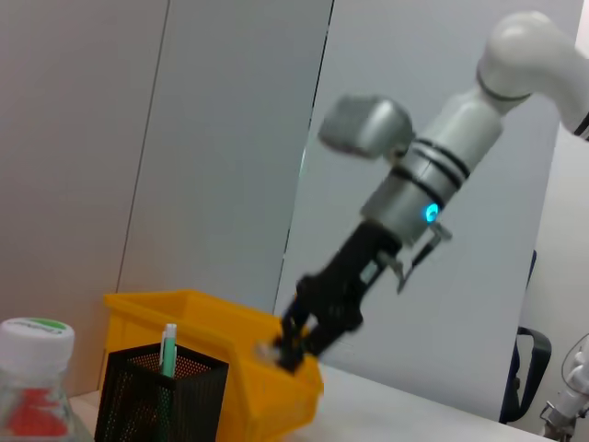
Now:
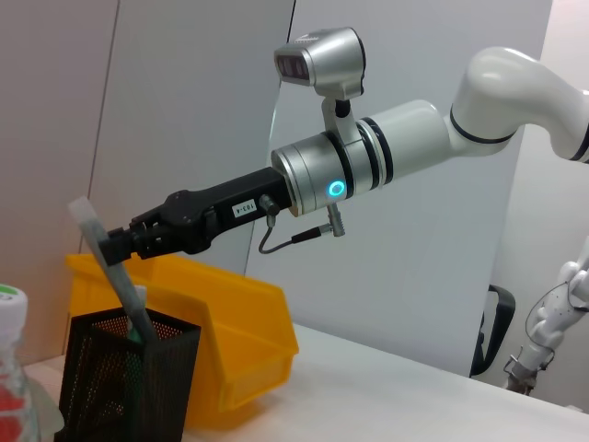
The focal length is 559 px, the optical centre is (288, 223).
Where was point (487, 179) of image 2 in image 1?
[512, 222]
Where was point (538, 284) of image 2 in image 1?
[575, 327]
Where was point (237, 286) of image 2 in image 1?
[265, 325]
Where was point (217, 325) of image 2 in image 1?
[245, 363]
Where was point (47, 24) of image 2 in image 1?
[94, 82]
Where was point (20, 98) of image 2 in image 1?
[68, 148]
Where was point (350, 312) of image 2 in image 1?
[377, 353]
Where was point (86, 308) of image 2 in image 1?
[121, 344]
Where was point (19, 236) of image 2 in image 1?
[62, 275]
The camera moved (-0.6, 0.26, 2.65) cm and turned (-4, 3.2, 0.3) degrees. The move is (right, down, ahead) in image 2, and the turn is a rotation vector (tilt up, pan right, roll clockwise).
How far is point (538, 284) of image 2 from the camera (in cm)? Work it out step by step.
Match in image 1: (575, 327)
Lens distortion: small
Corrected for the turn = (575, 327) rotated by (4, -3.2, -0.3) degrees = (534, 284)
Parallax in x = 534 − 538 = -4 px, too small to triangulate
Estimated depth ≈ 241.1 cm
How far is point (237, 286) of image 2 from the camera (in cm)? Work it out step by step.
Match in image 1: (265, 325)
Lens distortion: small
Corrected for the turn = (265, 325) rotated by (4, -3.2, -0.3) degrees = (234, 286)
Parallax in x = 234 − 237 = -3 px, too small to triangulate
Estimated depth ≈ 63.2 cm
